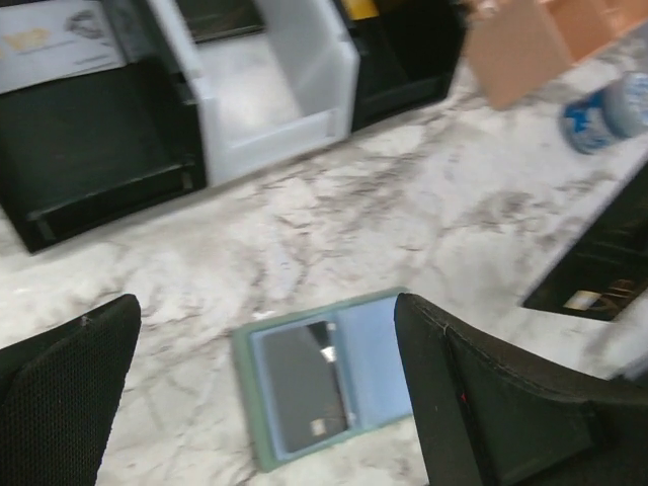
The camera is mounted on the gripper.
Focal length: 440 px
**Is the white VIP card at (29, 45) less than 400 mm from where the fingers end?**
Yes

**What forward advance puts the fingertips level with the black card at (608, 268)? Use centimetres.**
2.6 cm

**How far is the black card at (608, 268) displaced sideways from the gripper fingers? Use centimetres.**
Right 14.0 cm

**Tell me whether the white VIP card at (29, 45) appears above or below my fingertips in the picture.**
Above

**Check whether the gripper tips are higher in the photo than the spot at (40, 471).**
Yes

